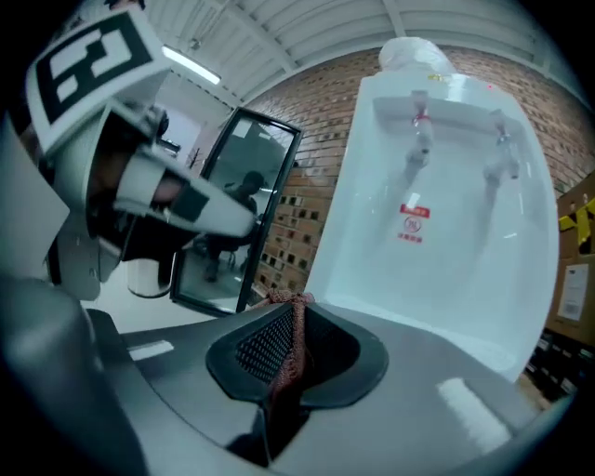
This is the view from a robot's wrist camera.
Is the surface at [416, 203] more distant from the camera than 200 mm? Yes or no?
No
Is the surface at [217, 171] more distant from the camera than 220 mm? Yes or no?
Yes
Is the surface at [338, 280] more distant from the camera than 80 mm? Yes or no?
Yes
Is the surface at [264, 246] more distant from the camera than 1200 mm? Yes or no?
No
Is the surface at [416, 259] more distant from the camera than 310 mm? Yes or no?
No
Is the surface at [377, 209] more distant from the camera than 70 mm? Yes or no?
Yes
